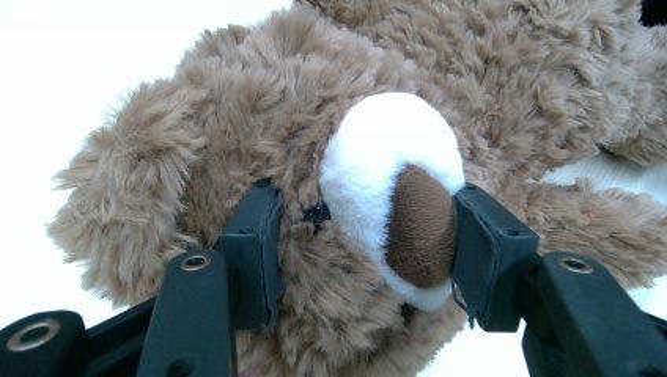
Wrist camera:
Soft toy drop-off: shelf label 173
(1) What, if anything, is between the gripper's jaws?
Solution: The head of a brown plush toy, around its muzzle, is between the jaws.
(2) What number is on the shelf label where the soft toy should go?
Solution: 173
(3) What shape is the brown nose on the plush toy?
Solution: A rounded oval
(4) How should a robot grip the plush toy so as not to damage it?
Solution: Squeeze it gently and avoid tugging on its fur or stitched-on parts.
